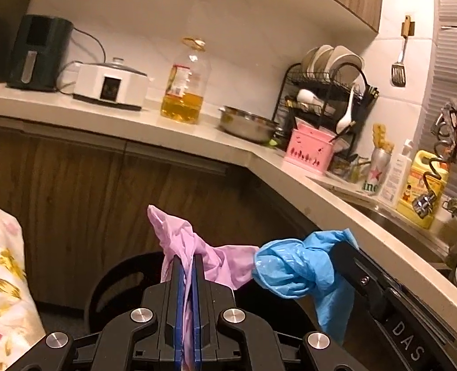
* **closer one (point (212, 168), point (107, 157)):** point (107, 157)
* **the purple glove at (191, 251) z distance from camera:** 122 mm
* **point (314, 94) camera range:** 1109 mm
